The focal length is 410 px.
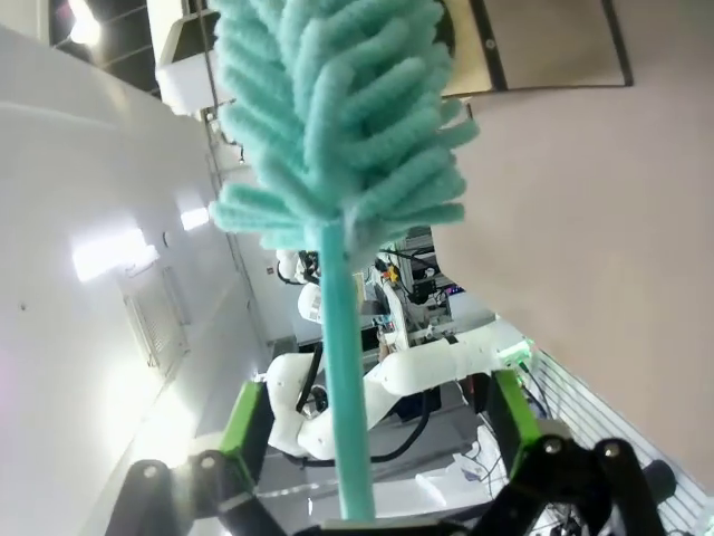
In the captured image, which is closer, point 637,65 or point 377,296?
point 637,65

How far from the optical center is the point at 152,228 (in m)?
3.084

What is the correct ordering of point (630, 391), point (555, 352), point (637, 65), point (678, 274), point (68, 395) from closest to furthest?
point (637, 65), point (678, 274), point (630, 391), point (555, 352), point (68, 395)

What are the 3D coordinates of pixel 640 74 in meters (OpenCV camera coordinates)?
(0.251, -0.181, 0.270)

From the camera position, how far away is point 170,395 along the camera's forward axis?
2649 mm

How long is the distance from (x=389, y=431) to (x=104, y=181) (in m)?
3.450

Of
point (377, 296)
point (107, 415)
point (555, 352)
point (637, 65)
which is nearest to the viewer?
point (637, 65)

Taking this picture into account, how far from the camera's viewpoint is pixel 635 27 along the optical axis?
0.251 m

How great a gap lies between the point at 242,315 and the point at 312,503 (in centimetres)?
279.7

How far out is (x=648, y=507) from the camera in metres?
0.064

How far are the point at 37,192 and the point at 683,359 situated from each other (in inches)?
98.58

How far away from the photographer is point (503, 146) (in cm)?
58.1

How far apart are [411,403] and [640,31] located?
9.239 ft

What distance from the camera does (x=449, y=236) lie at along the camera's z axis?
3.139ft

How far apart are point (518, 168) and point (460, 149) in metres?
0.208

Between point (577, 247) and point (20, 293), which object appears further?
point (20, 293)

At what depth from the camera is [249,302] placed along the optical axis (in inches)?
226.12

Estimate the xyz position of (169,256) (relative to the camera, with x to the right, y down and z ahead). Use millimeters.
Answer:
(-1730, -165, 3337)

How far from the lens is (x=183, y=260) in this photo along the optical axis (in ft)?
11.931

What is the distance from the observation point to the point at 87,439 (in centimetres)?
161.6

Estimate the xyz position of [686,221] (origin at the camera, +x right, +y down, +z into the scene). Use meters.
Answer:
(0.285, -0.047, 0.272)

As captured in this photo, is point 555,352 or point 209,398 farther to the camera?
point 209,398

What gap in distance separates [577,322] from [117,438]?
235.3 centimetres
